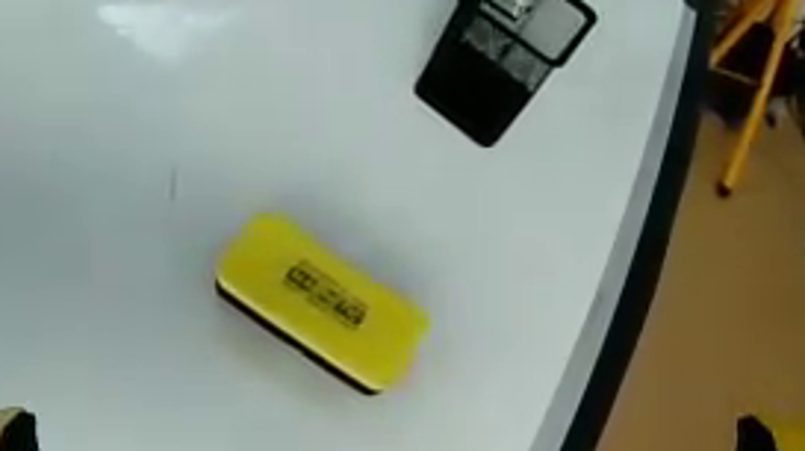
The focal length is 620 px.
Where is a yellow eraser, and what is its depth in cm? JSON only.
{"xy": [355, 325], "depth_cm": 30.6}
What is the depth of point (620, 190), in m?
0.449
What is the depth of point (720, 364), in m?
1.343
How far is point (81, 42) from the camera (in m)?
0.384
